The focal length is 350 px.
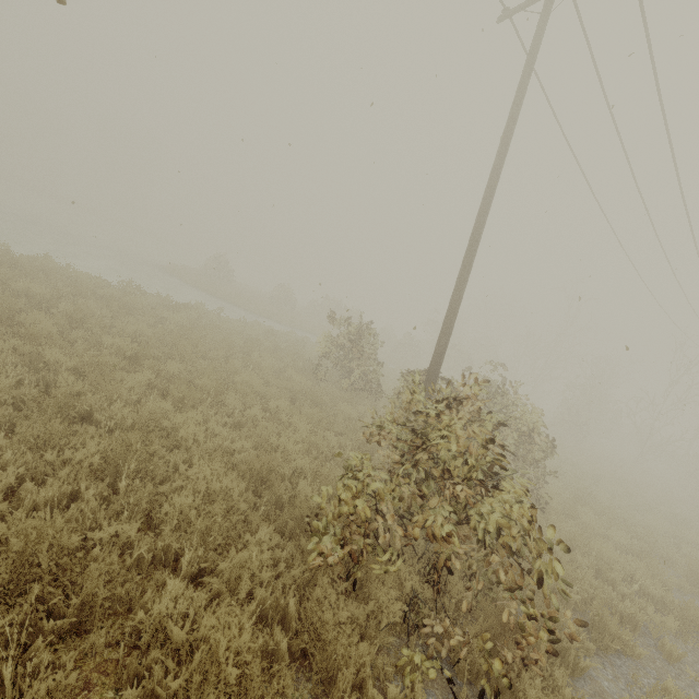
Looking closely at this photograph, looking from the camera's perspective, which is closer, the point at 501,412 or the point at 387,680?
the point at 387,680

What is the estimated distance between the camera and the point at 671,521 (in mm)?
13352

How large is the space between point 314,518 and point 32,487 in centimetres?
307

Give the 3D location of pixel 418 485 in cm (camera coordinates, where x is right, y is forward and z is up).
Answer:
(91, 458, -178)

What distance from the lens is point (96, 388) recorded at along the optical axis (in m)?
5.80

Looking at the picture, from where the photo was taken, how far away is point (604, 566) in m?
7.41

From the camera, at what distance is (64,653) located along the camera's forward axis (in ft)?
8.86

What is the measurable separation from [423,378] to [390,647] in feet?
20.0

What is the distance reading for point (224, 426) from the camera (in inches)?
282

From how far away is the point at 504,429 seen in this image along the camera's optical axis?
9109 millimetres

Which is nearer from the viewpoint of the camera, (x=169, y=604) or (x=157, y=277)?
(x=169, y=604)

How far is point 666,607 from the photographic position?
689cm

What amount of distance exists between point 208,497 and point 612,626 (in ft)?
18.8

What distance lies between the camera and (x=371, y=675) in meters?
3.35

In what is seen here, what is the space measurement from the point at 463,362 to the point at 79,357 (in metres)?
28.5

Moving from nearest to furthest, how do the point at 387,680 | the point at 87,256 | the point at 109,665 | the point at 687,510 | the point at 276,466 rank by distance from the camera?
the point at 109,665
the point at 387,680
the point at 276,466
the point at 687,510
the point at 87,256

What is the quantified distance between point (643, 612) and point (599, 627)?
4.52 feet

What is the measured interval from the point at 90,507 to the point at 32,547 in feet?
2.60

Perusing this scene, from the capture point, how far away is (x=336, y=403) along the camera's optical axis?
10.5 m

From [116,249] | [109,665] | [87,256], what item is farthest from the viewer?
[116,249]

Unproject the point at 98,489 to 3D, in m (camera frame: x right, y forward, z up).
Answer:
(-2.86, 3.99, -1.60)
